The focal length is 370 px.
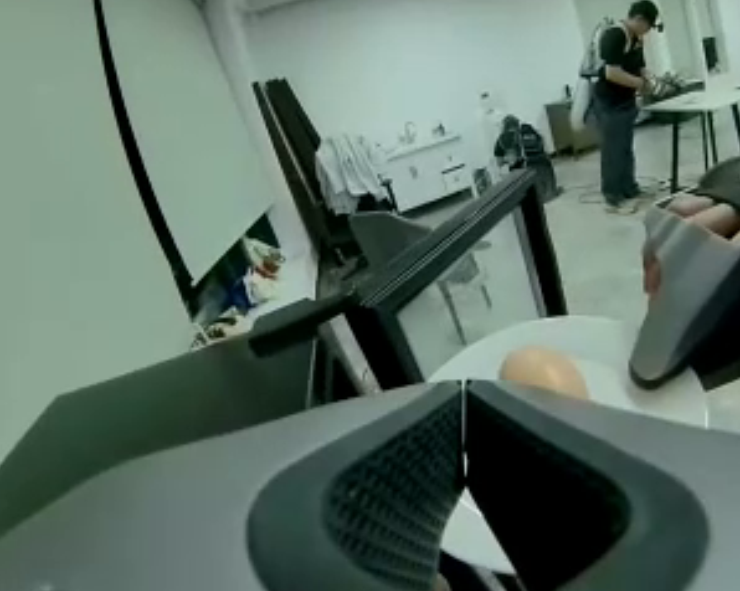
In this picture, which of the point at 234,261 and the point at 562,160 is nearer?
the point at 234,261

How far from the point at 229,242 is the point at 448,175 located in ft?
8.589

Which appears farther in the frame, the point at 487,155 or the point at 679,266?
the point at 487,155

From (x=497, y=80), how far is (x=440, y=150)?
3.781ft

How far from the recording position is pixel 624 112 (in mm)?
2064

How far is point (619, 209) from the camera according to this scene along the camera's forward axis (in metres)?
2.406

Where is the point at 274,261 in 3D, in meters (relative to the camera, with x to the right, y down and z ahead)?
(-0.668, -0.219, 2.678)

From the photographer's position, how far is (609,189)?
250.7 cm

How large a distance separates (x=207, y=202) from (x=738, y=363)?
2.128m

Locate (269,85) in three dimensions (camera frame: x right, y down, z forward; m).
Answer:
(-0.934, -1.726, 2.918)

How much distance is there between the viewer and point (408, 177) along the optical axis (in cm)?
380.1

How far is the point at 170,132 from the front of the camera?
165.8cm

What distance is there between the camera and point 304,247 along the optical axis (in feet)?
11.114

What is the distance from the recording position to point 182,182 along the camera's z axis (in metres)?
1.696

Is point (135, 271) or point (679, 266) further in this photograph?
point (135, 271)

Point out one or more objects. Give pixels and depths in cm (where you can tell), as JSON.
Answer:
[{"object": "plate", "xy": [671, 406], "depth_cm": 14.2}, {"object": "egg", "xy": [542, 373]}]

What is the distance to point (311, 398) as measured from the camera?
0.268m

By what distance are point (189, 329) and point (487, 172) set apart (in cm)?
358.6
